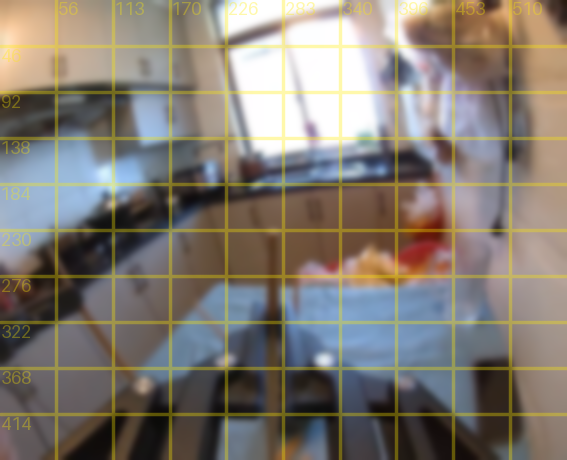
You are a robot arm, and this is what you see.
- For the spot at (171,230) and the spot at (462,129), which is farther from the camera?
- the spot at (171,230)
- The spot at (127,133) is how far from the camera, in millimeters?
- 1442 millimetres
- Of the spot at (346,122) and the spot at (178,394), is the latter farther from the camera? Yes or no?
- no
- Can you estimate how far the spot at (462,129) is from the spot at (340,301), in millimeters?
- 523 millimetres
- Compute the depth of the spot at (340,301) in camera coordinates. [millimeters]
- 560 millimetres
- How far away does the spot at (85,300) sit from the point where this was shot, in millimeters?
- 821 millimetres
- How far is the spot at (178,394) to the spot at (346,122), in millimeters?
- 2068 millimetres
